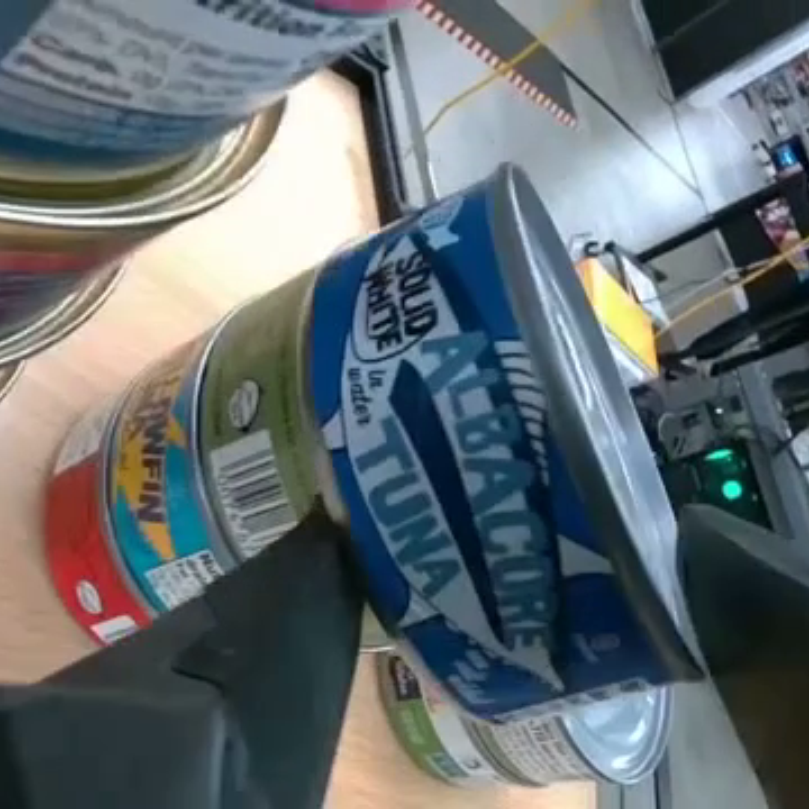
Carrying the blue tuna tin near x=459, y=517 to the green-and-red tin near x=156, y=529 means a horizontal move to the left in the frame.
Judged by distance to the camera, the green-and-red tin near x=156, y=529 versus the blue tuna tin near x=459, y=517 is farther.
